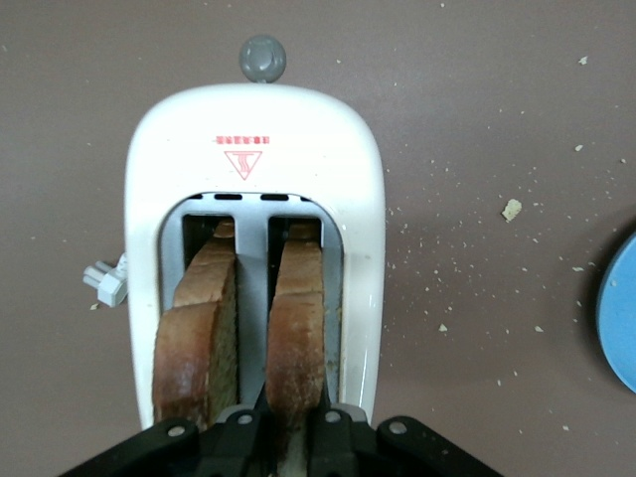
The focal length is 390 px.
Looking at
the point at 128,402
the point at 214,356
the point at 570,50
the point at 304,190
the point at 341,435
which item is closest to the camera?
the point at 341,435

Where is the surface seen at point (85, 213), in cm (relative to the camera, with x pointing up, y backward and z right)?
(2.7, -34.3, -21.1)

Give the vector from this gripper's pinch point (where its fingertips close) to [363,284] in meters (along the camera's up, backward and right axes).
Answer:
(0.042, -0.021, 0.030)

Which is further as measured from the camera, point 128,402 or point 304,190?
point 128,402

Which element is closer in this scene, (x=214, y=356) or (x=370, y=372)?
(x=214, y=356)

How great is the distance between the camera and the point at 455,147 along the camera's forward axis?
327mm

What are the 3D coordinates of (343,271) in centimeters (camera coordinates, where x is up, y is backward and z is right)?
(-1.4, -18.3, 1.0)

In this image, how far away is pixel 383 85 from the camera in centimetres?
31.9

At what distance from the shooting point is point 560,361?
0.361m

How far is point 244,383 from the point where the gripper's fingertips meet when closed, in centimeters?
4.4

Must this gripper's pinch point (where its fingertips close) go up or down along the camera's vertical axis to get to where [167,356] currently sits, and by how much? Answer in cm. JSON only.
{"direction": "up", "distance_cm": 2.3}

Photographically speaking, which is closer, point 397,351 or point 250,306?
point 250,306

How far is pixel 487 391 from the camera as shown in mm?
368

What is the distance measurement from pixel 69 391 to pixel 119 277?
147mm

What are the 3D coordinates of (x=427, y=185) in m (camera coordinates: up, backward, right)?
(0.050, -0.334, 0.092)

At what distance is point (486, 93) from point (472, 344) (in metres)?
0.223

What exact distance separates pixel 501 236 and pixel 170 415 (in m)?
0.306

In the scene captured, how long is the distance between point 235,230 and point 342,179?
66 mm

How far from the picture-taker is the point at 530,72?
315 millimetres

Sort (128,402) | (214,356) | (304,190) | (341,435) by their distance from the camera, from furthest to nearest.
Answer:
(128,402) > (304,190) > (214,356) > (341,435)

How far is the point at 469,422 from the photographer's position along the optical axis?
1.230 ft

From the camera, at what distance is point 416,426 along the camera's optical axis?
11.2cm

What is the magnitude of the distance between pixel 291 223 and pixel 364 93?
175 mm

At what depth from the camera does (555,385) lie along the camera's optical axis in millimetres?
366

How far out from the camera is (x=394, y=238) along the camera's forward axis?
0.342m

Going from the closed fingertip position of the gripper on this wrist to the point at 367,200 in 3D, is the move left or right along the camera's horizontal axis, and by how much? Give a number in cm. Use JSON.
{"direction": "right", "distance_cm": 3.1}

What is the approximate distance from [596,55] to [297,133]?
294 mm
